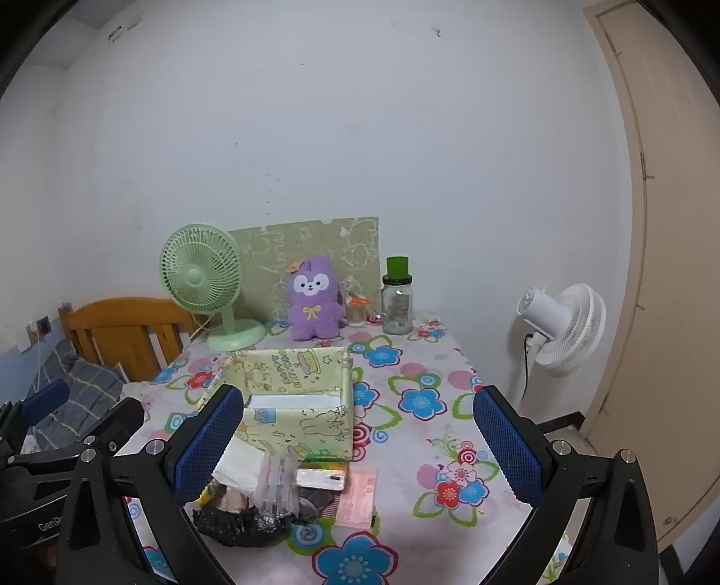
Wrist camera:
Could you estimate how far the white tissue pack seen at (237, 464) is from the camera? approximately 274 millimeters
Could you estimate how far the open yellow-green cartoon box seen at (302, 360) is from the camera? approximately 439 millimeters
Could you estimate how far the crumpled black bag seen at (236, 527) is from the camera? approximately 198 millimeters
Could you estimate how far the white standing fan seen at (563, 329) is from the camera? approximately 623 millimeters
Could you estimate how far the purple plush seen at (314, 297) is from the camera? approximately 677 millimeters
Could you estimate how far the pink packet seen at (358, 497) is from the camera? approximately 267 millimeters
